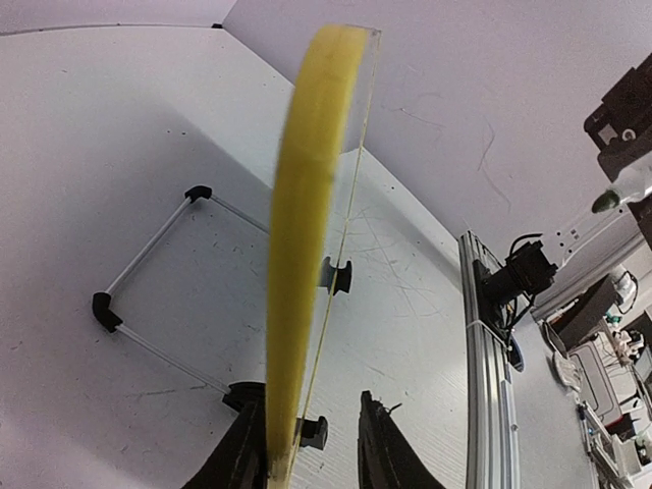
In this image, the depth of point (89, 259) is roughly 8 in.
Out of point (262, 362) and point (588, 60), the one further from the camera is point (588, 60).
Seen from the camera, of point (430, 206) and point (250, 108) the further one is point (430, 206).
